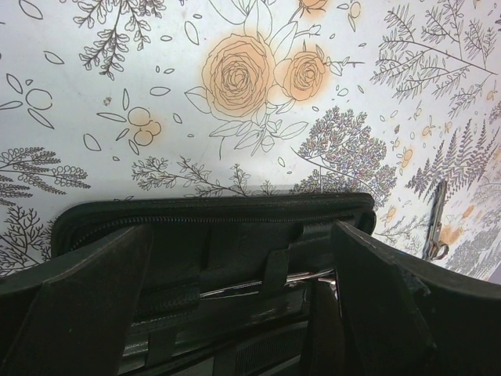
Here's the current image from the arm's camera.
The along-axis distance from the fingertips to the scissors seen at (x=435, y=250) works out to 10.9 cm.
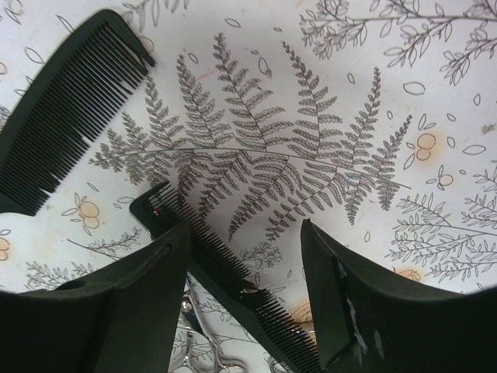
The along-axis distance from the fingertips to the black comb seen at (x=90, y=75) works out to 4.7 cm.
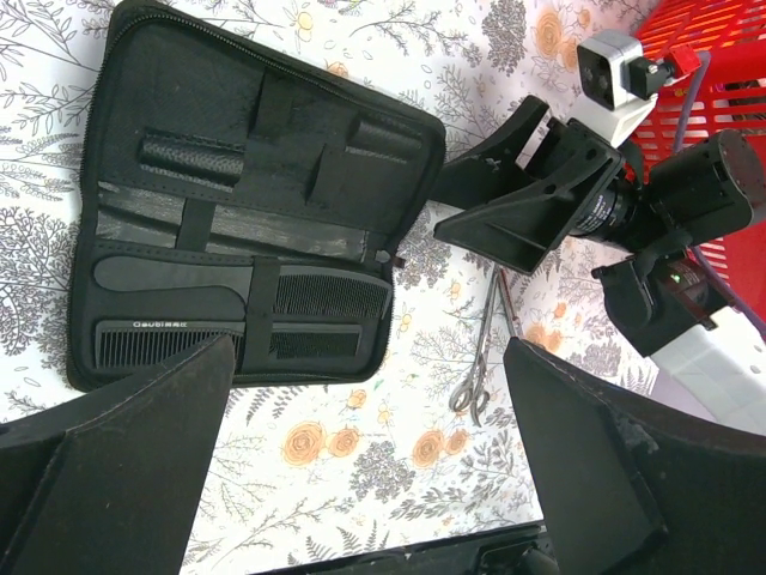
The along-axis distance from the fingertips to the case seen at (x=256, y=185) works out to 15.4 cm.
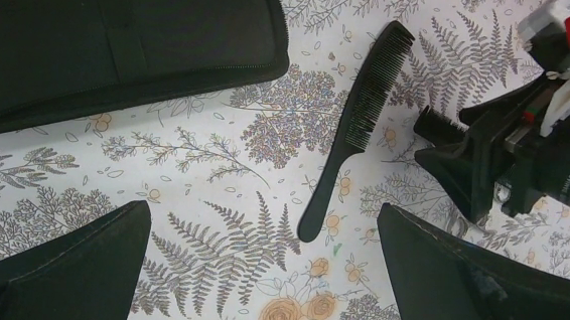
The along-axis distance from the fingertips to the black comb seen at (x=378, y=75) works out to 19.7 cm.
